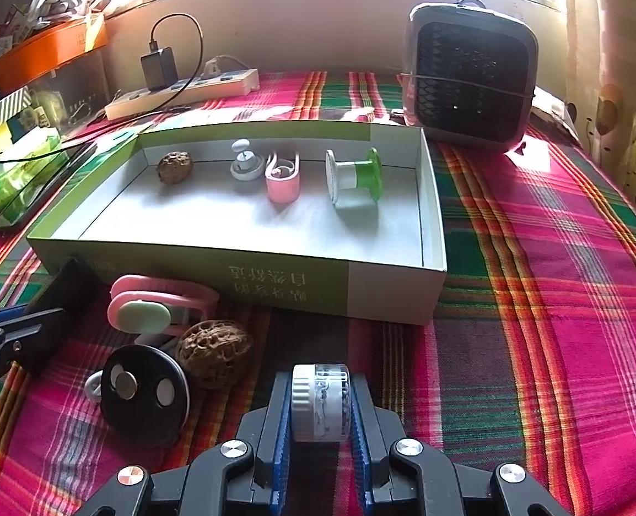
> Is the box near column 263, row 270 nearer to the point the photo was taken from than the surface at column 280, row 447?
Nope.
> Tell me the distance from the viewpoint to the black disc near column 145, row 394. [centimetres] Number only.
10.9
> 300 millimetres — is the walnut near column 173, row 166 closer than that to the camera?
Yep.
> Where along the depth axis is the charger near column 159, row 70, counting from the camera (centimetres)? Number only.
42.8
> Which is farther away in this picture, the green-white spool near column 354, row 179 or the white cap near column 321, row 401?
green-white spool
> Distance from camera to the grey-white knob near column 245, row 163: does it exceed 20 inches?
Nope.
